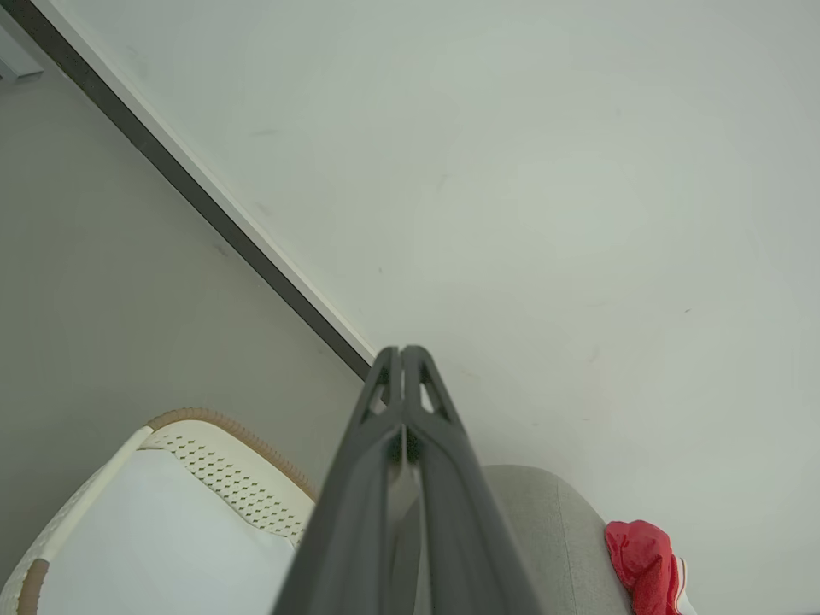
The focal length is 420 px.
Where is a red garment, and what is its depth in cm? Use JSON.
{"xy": [644, 562], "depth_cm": 57.5}
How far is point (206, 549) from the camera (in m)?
0.438
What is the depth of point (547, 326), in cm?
75.5
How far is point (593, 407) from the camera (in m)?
0.858
